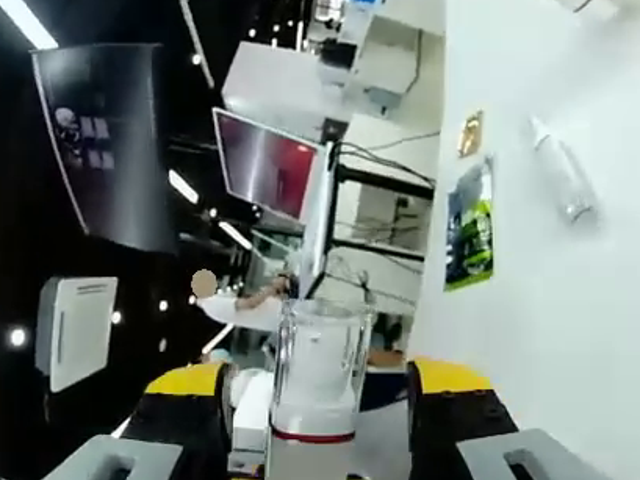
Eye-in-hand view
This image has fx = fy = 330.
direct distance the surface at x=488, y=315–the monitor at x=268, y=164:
551 mm
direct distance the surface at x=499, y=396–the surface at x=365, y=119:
1981 mm
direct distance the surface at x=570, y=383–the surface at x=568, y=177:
150 mm
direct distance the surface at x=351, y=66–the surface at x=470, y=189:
3580 mm
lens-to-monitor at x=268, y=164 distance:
706 mm
